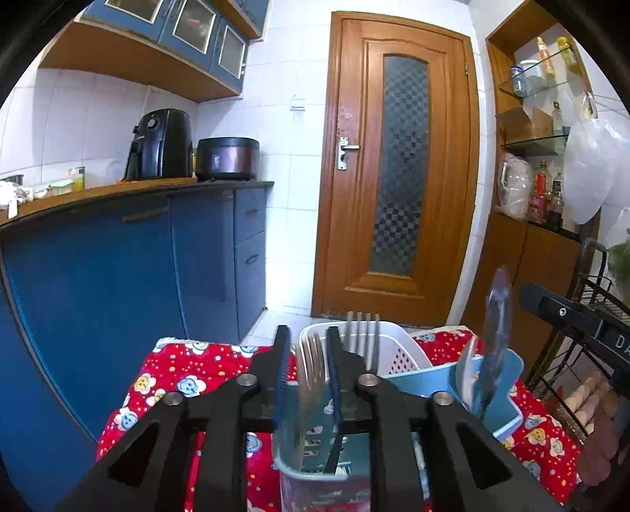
The distance from the camera to the white basket near (402, 355) is 25.8 centimeters.
The red flowered cloth near (189, 378) is at a depth of 26.9 centimeters.
The spot at (278, 353) has a depth from the camera of 9.6 centimeters.
The depth at the spoon near (467, 370) is 11.8 centimeters.
Comparing how far the spot at (347, 105) and the spot at (294, 305) are from the camera, the farther is the spot at (294, 305).
